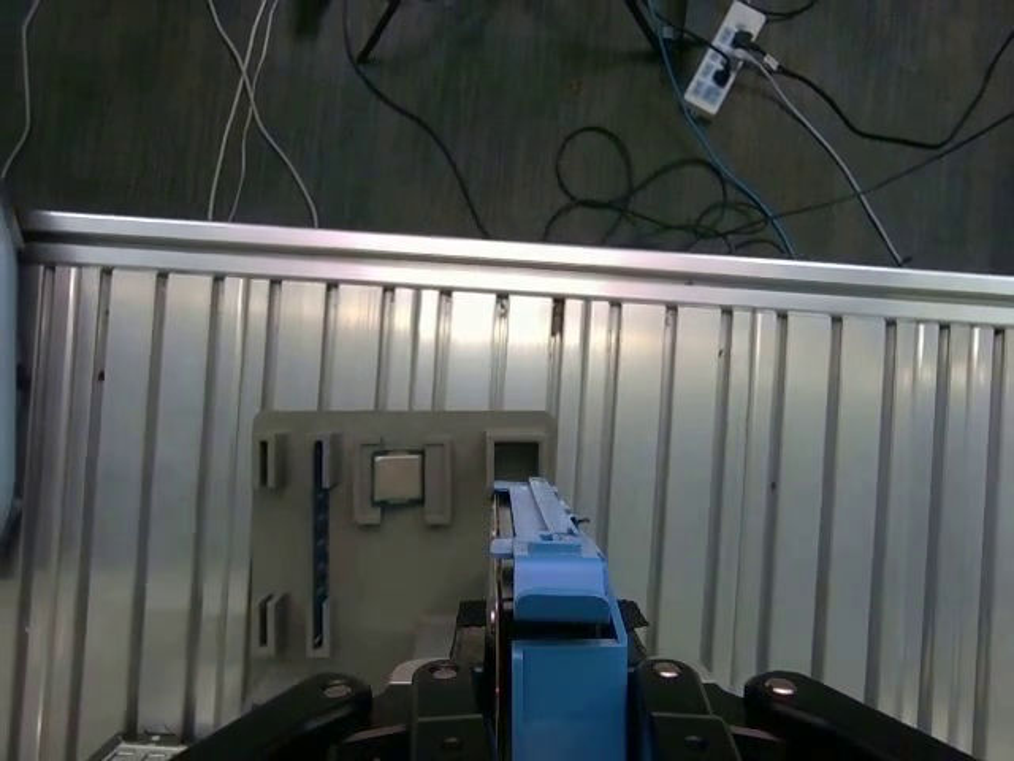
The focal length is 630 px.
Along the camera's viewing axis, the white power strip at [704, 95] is 128.1 cm out.
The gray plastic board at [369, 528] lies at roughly 43.1 cm from the camera.
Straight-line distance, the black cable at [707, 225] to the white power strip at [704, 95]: 26.5 cm.
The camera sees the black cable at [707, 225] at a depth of 129.7 cm.
